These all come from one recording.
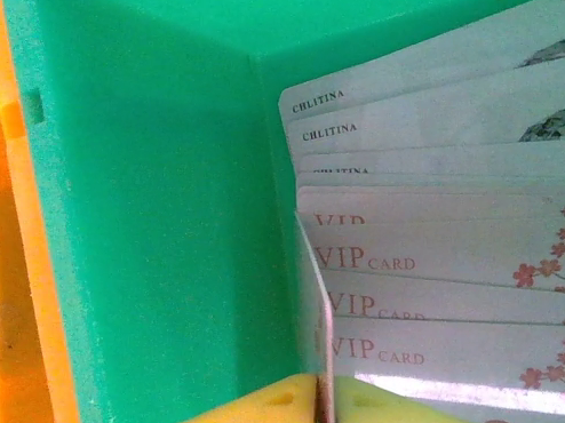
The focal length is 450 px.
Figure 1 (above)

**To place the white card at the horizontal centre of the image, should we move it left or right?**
left

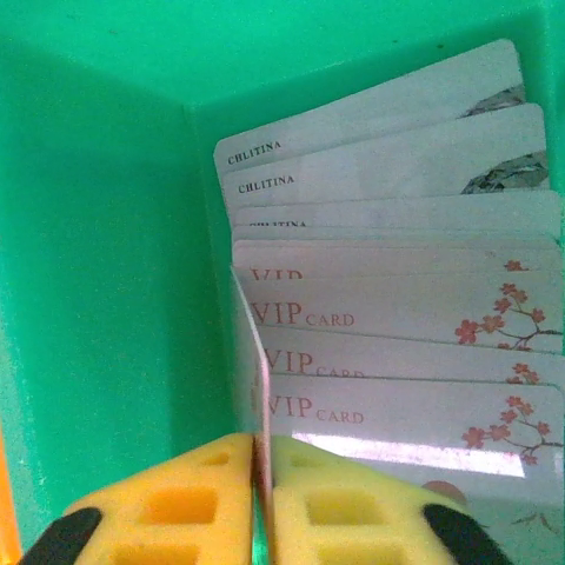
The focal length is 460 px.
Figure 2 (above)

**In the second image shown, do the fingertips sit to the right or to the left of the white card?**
left

